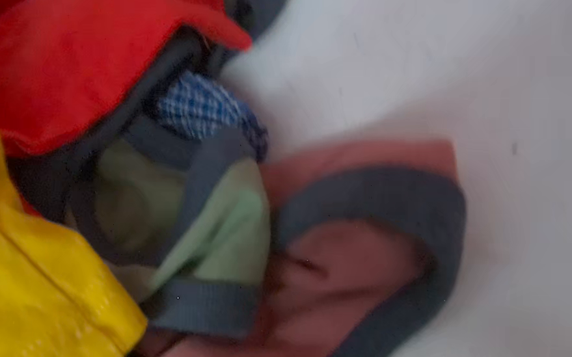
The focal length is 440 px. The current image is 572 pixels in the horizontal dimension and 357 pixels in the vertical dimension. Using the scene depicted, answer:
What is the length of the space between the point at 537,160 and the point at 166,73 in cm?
14.3

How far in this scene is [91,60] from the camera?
0.171 metres

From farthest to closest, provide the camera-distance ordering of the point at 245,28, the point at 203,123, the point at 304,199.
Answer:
the point at 245,28
the point at 203,123
the point at 304,199

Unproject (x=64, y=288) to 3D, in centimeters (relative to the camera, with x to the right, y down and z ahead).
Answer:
(-6.9, 3.2, 12.4)

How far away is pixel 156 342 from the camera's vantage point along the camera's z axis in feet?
0.500

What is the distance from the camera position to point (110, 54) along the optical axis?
0.171 m

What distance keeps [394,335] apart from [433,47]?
0.096 metres

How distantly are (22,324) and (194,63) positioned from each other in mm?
134

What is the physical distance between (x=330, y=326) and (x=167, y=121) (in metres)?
0.113

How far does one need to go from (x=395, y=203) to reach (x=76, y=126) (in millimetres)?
117

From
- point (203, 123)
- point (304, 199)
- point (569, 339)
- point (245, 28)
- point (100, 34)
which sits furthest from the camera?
point (245, 28)

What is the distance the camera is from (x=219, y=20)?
190mm

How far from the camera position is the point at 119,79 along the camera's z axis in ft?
0.556

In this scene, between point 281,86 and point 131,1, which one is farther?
point 281,86

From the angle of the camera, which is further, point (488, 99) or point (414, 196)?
point (488, 99)

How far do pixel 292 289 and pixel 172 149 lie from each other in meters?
0.080

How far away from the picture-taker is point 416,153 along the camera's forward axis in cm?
13.5

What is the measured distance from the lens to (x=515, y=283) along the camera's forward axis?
136mm

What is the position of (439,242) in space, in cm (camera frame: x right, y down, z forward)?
(4.0, 1.7, 12.3)

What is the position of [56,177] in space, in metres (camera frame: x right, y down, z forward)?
(-0.091, -0.001, 0.164)

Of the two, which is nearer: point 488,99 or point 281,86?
point 488,99

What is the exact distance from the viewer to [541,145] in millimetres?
145

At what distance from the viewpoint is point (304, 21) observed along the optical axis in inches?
8.45
